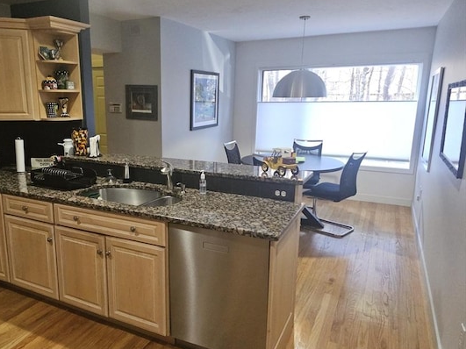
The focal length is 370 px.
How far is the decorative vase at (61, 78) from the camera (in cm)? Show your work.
Endpoints: (61, 69), (61, 89)
True span ≈ 18.7 cm
Span in pixels = 89 − 69 = 20 px
Distance from the camera = focal length × true span ÷ span in pixels = 370 × 18.7 ÷ 20 = 345.9 cm
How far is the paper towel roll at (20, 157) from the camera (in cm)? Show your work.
Endpoints: (19, 137), (21, 173)
True span ≈ 31.9 cm
Span in pixels = √((21 − 19)² + (173 − 137)²) = 36 px
Distance from the camera = focal length × true span ÷ span in pixels = 370 × 31.9 ÷ 36 = 327.9 cm
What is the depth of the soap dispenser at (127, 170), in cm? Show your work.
Endpoints: (126, 161), (126, 183)
True span ≈ 17.1 cm
Span in pixels = 183 − 161 = 22 px
Distance from the camera = focal length × true span ÷ span in pixels = 370 × 17.1 ÷ 22 = 287.6 cm
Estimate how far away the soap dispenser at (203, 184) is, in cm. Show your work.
Endpoints: (202, 170), (203, 194)
True span ≈ 16.3 cm
Span in pixels = √((203 − 202)² + (194 − 170)²) = 24 px
Distance from the camera = focal length × true span ÷ span in pixels = 370 × 16.3 ÷ 24 = 251.3 cm
